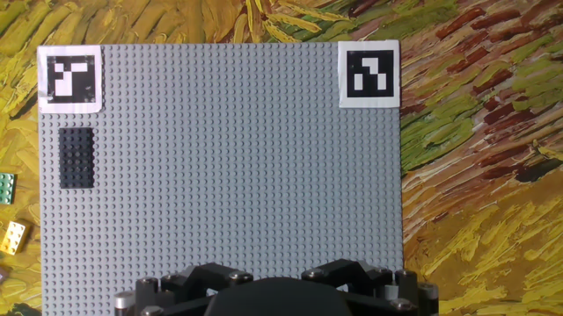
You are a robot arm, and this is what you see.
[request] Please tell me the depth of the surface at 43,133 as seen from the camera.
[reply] 41.8 centimetres.
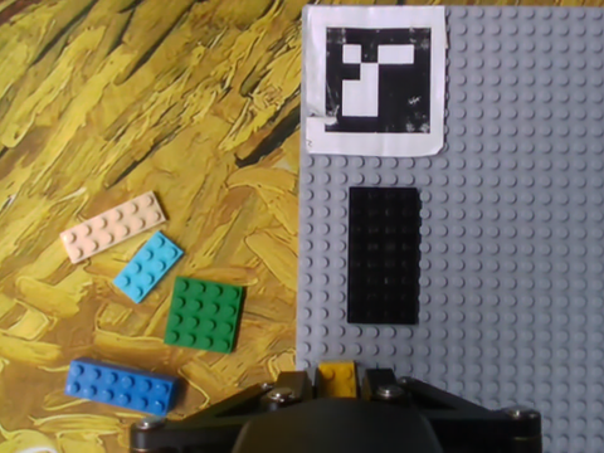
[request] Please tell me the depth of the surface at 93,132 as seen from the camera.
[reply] 28.2 centimetres.
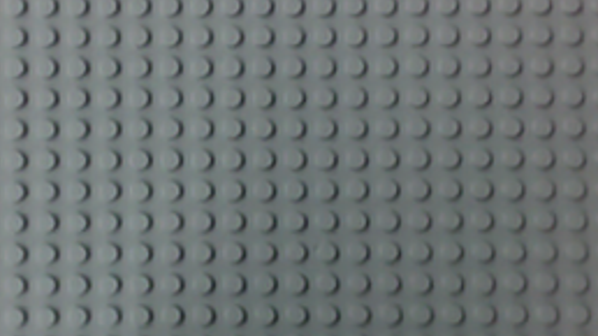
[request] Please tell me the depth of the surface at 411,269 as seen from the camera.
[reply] 27.4 centimetres.
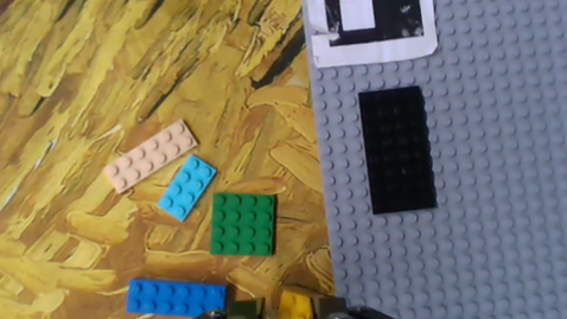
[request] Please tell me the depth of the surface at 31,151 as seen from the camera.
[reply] 28.6 centimetres.
